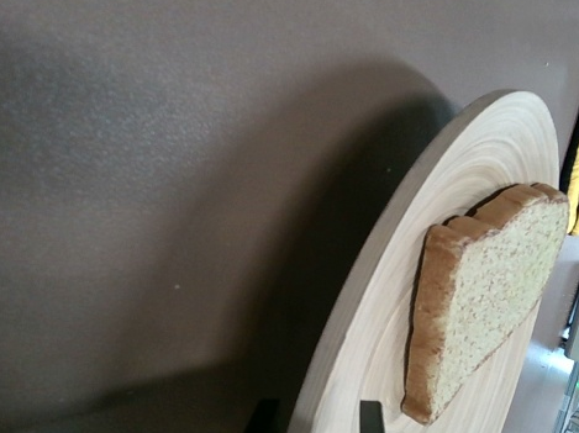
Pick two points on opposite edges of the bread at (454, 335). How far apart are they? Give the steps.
Real size ~ 14.0 cm
Opposite edges: (420, 422), (515, 185)
Apparent size = sqrt((515 - 420)**2 + (422 - 185)**2) = 255 px
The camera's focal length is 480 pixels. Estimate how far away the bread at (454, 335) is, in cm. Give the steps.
Distance from the camera = focal length * real size / apparent size = 480 * 14.0 / 255 = 26.4 cm
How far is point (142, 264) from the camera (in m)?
0.123
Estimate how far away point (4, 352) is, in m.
0.100
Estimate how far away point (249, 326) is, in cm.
16.4
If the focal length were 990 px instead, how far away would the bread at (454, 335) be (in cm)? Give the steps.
Distance from the camera = focal length * real size / apparent size = 990 * 14.0 / 255 = 54.4 cm
